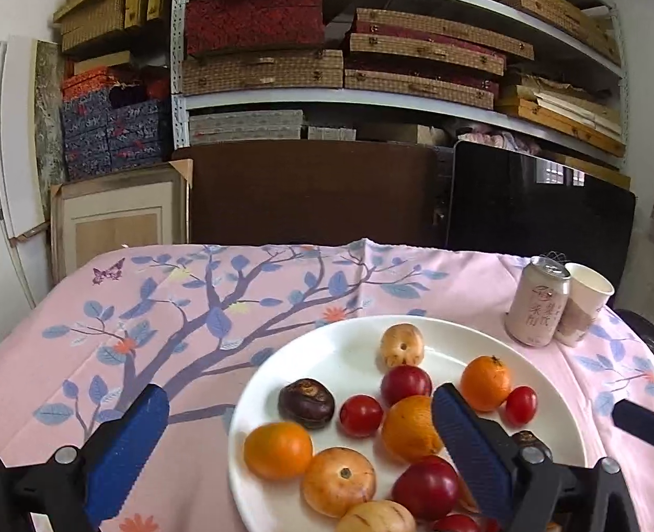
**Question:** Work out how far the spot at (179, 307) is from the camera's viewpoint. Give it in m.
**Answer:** Roughly 0.338 metres from the viewpoint.

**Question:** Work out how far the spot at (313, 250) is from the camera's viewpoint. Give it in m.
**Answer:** Roughly 0.486 metres from the viewpoint.

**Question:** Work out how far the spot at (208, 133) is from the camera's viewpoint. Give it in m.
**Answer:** Roughly 1.000 metres from the viewpoint.

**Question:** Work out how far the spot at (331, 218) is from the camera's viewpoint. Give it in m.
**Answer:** Roughly 1.049 metres from the viewpoint.

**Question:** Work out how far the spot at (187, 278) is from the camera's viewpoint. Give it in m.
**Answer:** Roughly 0.400 metres from the viewpoint.

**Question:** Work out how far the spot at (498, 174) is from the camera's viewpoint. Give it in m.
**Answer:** Roughly 0.916 metres from the viewpoint.

